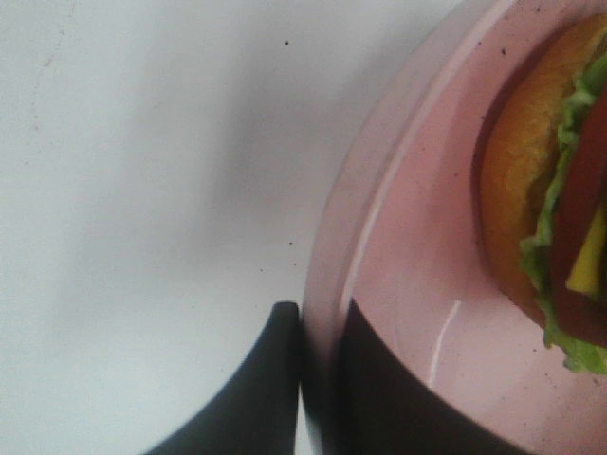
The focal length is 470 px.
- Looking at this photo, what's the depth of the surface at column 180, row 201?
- The depth is 18.7 cm.
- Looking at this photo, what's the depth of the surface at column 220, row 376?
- The depth is 21.0 cm.
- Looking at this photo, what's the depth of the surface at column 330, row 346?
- The depth is 9.6 cm.
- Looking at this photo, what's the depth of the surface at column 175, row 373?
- The depth is 20.1 cm.
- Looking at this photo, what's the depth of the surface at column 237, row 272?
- The depth is 20.4 cm.
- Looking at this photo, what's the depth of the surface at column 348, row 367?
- The depth is 8.7 cm.
